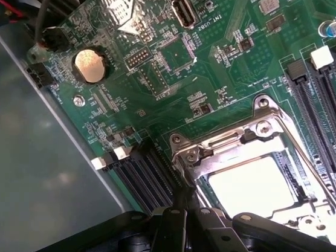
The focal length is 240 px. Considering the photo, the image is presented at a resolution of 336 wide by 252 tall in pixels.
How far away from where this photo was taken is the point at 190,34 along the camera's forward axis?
0.125 m

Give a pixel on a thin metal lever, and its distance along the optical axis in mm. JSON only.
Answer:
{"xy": [301, 151], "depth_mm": 121}

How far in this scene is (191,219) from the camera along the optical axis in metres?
0.114

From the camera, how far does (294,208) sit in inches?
5.74

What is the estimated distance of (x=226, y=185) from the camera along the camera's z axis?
14.9 cm

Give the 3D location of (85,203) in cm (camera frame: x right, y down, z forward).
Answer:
(-5.4, 5.1, 15.3)

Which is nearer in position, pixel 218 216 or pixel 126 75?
pixel 218 216

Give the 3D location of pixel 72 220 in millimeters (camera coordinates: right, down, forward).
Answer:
(-57, 57, 140)

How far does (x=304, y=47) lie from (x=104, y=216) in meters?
0.157

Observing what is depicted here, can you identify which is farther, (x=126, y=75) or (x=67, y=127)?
(x=67, y=127)

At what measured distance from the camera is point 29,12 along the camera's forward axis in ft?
0.430

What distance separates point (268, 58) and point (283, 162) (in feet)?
0.194

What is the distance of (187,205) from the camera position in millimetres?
123

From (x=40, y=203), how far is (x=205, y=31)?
128mm

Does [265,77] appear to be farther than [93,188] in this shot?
No

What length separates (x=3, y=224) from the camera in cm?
11.0

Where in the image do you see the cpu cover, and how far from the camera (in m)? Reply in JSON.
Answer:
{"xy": [237, 144], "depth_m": 0.138}

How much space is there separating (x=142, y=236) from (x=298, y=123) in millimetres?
99

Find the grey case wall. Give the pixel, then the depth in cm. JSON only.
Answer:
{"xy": [20, 161], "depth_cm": 12.7}

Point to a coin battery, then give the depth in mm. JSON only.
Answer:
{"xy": [90, 64], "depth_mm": 140}

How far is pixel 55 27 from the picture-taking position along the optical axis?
13.9 cm
